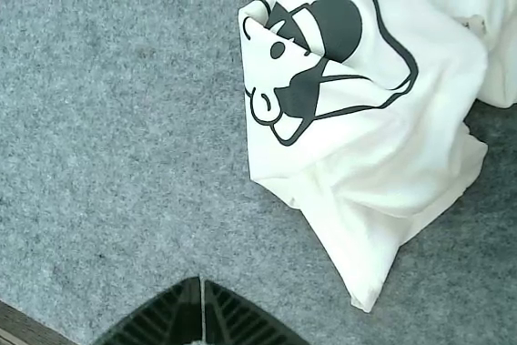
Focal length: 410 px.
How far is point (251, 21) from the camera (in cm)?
23.6
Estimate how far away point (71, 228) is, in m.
0.335
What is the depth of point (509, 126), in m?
0.234
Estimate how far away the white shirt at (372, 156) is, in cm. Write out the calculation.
Actual span ≈ 13.2 cm
Opposite edges: (248, 156), (484, 156)
Span in the image = 484 − 248 = 236 px
Distance = focal length × actual span ÷ span in the image = 410 × 13.2 ÷ 236 = 22.9 cm
